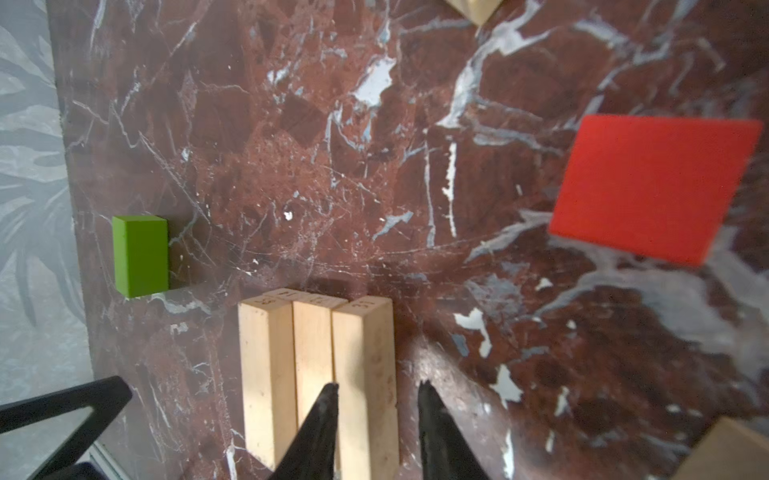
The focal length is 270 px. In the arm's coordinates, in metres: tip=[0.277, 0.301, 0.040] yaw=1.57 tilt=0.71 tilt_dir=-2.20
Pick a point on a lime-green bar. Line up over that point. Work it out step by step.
Lime-green bar: at (141, 255)
Where the gripper would land: (409, 360)
Error right in the image ≈ -0.233 m
Error up in the image ≈ 0.032 m
Image right, in the arm's axes = (cos(yaw), sin(yaw)) = (cos(1.57), sin(1.57)) = (0.001, 1.000)
Image up, in the arm's axes = (-sin(yaw), cos(yaw)) = (-1.000, 0.001)
Move = error right · image right + error up · image up = -0.233 · (0.001, 1.000) + 0.032 · (-1.000, 0.001) = (-0.032, -0.233) m
New position = tip + move = (0.277, 0.301) + (-0.032, -0.233) = (0.245, 0.068) m
Length of the move = √((-0.032)² + (-0.233)²) = 0.235 m
Lined up to begin with (within 0.02 m)? 0.235 ≥ 0.02, so no
